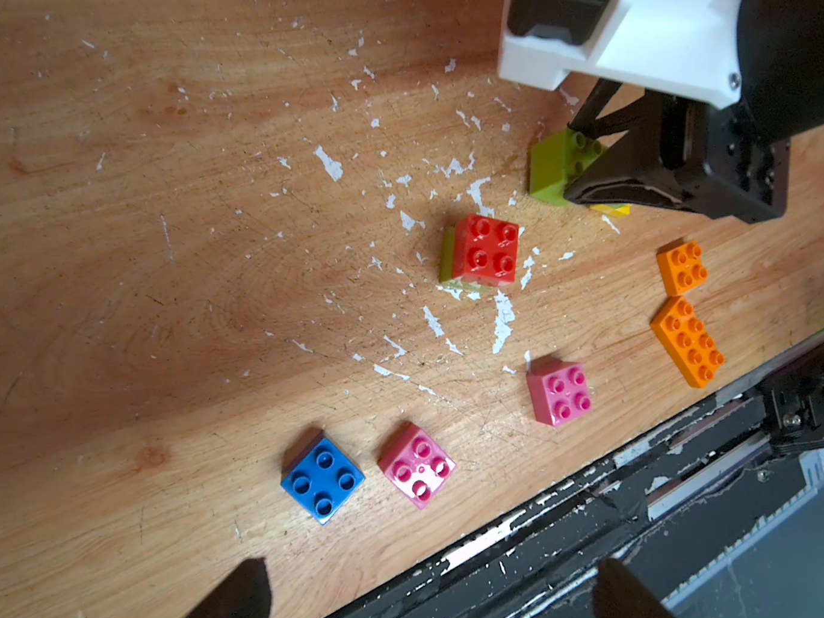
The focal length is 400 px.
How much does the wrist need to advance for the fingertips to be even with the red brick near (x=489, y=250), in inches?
about 6.3 inches

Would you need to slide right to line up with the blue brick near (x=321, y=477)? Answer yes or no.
no

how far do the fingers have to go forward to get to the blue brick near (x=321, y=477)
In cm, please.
about 10.0 centimetres

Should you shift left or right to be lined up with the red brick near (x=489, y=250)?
right

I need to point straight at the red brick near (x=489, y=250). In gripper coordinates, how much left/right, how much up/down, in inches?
right: 1.4 inches; up: 1.3 inches

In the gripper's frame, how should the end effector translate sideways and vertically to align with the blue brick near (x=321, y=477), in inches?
left: 2.2 inches; down: 2.5 inches

